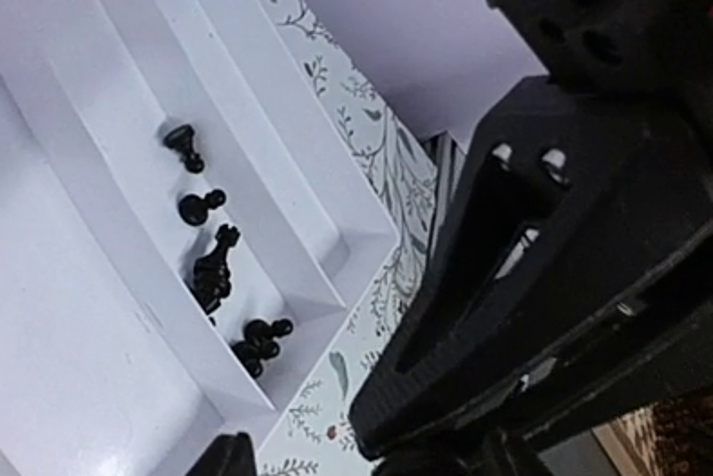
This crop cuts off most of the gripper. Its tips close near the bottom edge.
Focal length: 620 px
<question>Say the move that gets the fingers lined up with the white tray at [4, 40]. Give it in centimeters. A rough figure will do.</question>
<answer>15 cm left; 3 cm up</answer>
<question>With 30 cm more along my pointing direction, would I still be short of the black pawn at [194, 207]?</question>
<answer>no</answer>
<question>to reach the black pawn at [194, 207] do the jaws go right?</question>
<answer>no</answer>
